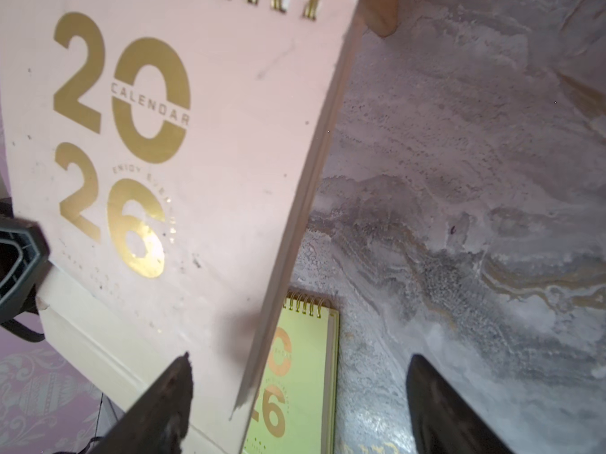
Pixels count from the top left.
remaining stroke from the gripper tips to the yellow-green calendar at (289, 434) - 7.5 centimeters
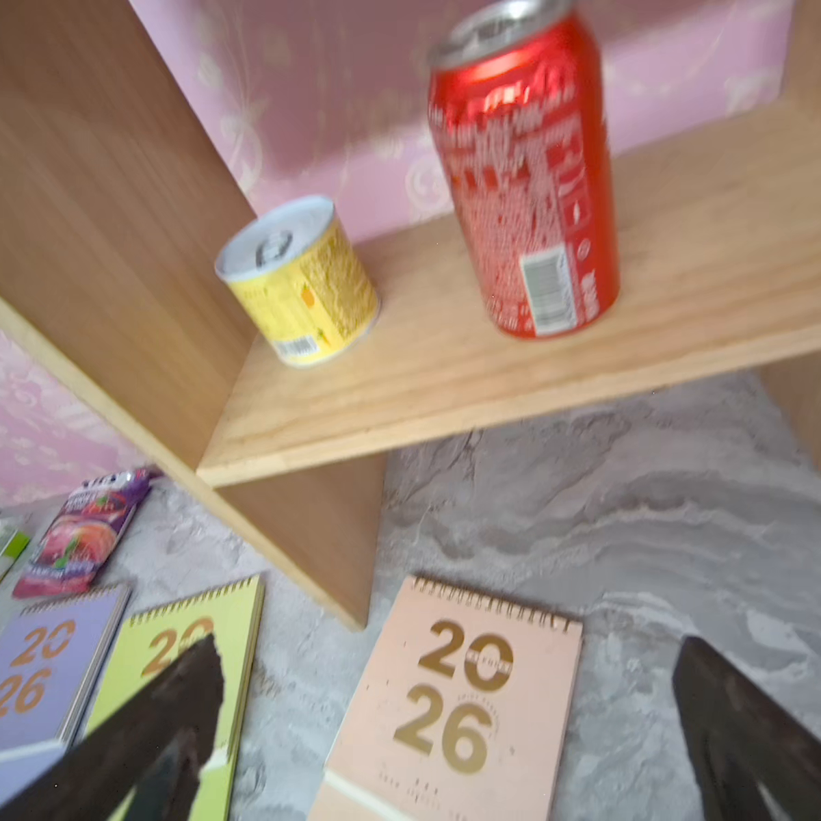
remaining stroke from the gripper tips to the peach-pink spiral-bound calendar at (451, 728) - 12.6 centimeters
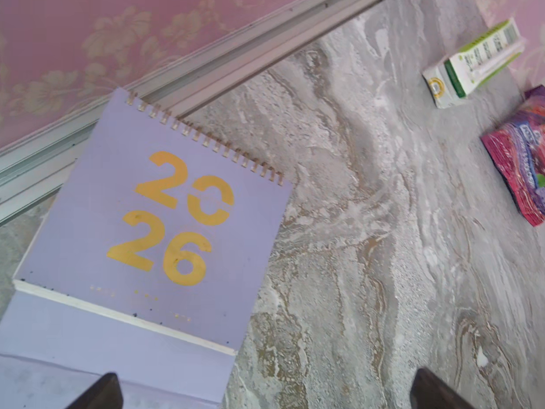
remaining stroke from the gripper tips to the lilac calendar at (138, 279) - 9.9 centimeters
